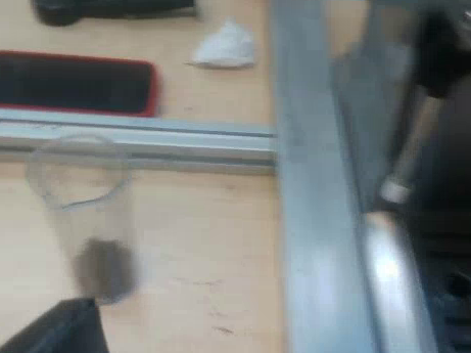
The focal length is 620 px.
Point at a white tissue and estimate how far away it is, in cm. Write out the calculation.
Location: (228, 48)
Endpoints: (200, 43), (253, 43)
Size in pixels = 253 - 200 = 53 px
Physical size ≈ 4.9 cm
Depth = focal length * physical size / size in pixels = 620 * 4.9 / 53 = 57.3 cm
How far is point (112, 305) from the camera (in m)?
0.411
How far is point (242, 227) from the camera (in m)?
0.465
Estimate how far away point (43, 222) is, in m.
0.446
